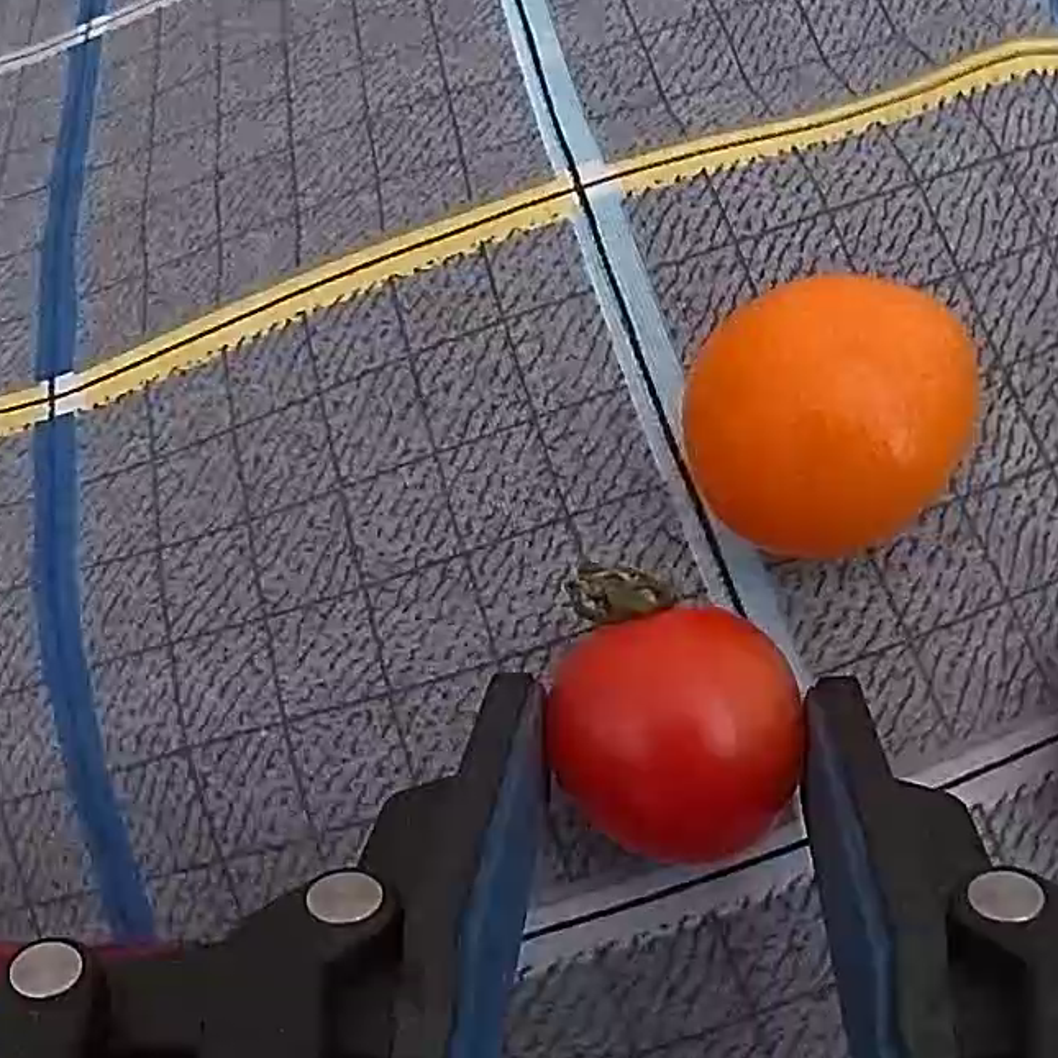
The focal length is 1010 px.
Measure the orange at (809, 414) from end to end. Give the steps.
Actual span ≈ 3.9 cm
Opposite edges: (683, 414), (976, 414)
Apparent span = 976 − 683 = 293 px
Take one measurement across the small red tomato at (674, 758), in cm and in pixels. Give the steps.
Actual span ≈ 3.0 cm
Opposite edges: (674, 606), (674, 860)
Apparent span = 860 − 606 = 254 px
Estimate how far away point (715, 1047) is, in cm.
11.6
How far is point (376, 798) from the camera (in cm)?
13.1
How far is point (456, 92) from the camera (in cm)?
18.4
